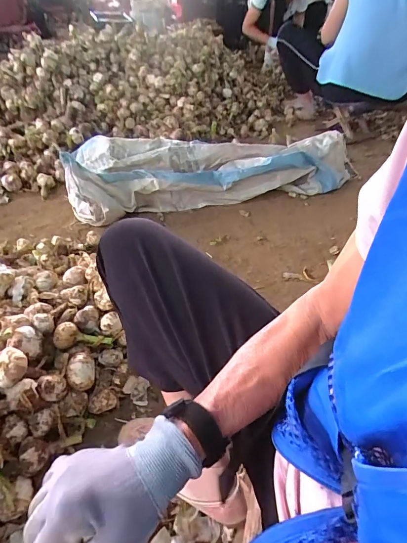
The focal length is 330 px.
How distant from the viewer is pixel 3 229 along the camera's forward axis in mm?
1018

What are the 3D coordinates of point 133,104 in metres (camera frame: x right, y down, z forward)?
(-0.286, -0.681, 1.365)

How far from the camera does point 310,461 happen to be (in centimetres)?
25.6

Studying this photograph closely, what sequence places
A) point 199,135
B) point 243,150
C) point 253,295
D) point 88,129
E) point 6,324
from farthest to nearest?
point 199,135, point 88,129, point 243,150, point 6,324, point 253,295

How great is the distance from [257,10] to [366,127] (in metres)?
0.920

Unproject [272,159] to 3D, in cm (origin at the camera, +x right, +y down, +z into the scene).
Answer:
(23.0, -36.9, 110.7)

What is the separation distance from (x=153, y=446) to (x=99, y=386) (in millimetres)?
400

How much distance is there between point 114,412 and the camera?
2.071ft

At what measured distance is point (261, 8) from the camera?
189.7 centimetres

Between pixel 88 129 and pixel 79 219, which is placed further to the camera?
pixel 88 129

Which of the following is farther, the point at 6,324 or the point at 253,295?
the point at 6,324

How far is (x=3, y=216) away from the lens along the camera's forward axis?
1054mm

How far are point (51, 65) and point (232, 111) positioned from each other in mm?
780

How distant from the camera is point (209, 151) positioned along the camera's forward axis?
111.7 cm

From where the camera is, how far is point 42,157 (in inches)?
49.65

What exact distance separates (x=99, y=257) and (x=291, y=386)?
0.296 metres

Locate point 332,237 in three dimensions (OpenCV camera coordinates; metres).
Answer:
(0.398, -0.106, 1.032)

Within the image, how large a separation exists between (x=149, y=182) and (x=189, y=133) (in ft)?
1.531

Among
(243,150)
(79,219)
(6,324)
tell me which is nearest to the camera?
(6,324)

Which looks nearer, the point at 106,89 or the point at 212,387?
the point at 212,387

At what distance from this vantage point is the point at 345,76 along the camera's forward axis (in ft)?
4.675

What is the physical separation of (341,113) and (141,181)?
1.072 m

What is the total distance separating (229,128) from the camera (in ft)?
5.095
